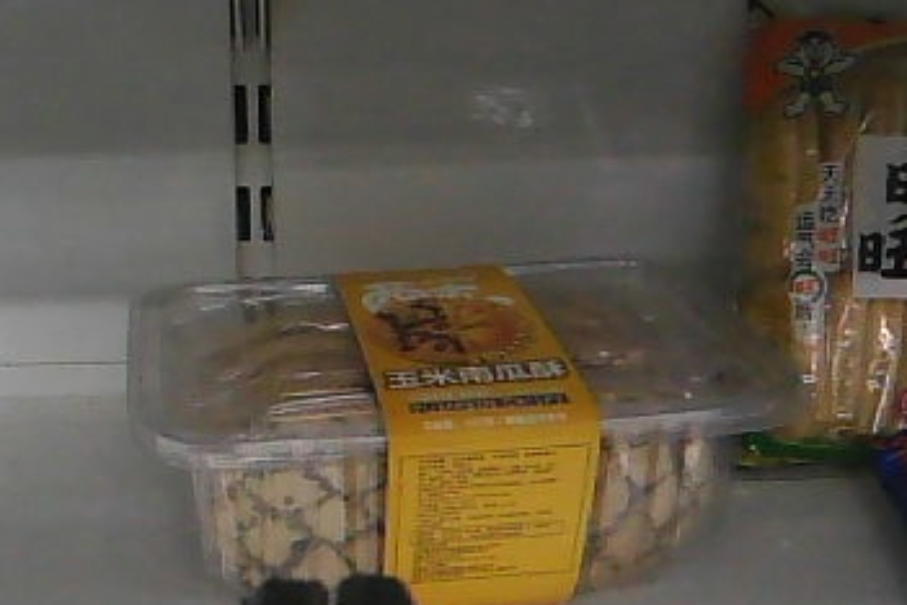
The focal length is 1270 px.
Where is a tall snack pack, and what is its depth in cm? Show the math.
Location: (877, 262)
Opposite edges: (888, 433), (899, 23)
Size in pixels = sqrt((899 - 888)**2 + (433 - 23)**2) = 410 px
Physical size ~ 17.6 cm
Depth = focal length * physical size / size in pixels = 1270 * 17.6 / 410 = 54.5 cm
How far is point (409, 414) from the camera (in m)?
0.422
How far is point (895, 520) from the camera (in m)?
0.529
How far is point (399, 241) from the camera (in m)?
0.617
